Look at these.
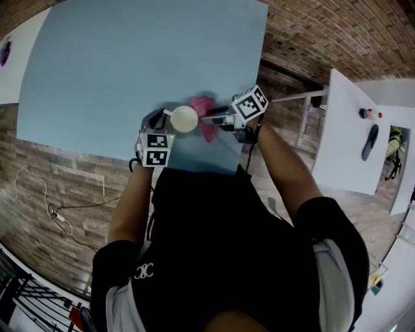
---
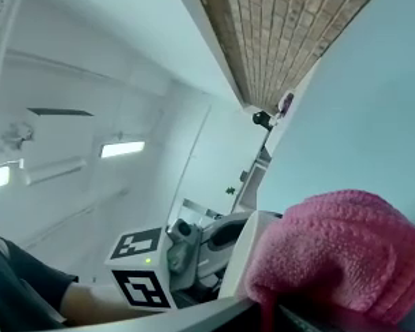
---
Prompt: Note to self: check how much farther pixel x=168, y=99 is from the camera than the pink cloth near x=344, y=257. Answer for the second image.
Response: about 514.1 centimeters

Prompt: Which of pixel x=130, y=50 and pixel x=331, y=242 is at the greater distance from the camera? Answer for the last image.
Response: pixel x=130, y=50

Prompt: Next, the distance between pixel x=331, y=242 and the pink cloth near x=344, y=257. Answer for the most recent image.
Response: about 1.0 centimeters

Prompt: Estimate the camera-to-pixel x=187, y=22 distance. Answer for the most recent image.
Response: about 108.0 centimeters

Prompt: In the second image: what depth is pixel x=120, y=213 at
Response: about 530.9 centimeters

